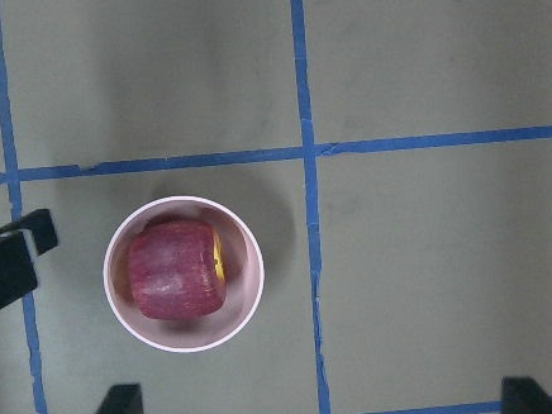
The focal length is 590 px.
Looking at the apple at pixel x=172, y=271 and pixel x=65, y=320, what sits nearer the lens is the apple at pixel x=172, y=271.
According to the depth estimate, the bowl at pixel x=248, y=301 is 0.467m from the camera.
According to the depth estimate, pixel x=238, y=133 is 0.482m from the camera.
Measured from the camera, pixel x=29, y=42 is 0.465m away.
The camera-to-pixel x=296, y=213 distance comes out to 0.494m.
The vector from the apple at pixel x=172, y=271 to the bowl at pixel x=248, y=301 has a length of 0.073m.
